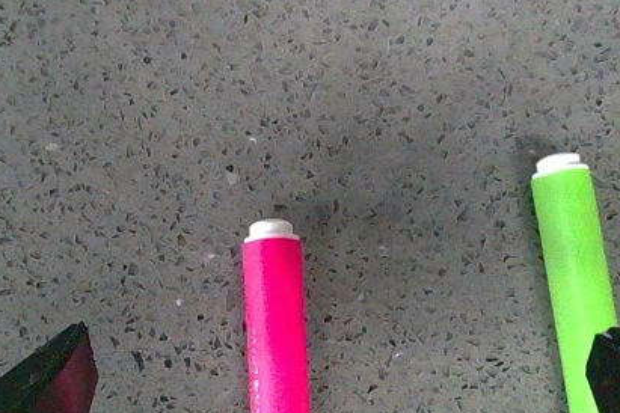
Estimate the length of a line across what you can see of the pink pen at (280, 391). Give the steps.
Physical size ≈ 1.5 cm
Edges: (250, 393), (309, 390)
Size in the image = √((309 − 250)² + (393 − 390)²) = 59 px
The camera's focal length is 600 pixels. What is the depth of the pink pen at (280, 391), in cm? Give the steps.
Distance = focal length × physical size ÷ size in the image = 600 × 1.5 ÷ 59 = 15.3 cm
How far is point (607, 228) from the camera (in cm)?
16.4
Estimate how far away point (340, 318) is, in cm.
16.1
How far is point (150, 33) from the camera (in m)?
0.179
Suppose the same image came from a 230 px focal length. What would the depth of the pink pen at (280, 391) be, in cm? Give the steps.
Distance = focal length × physical size ÷ size in the image = 230 × 1.5 ÷ 59 = 5.8 cm
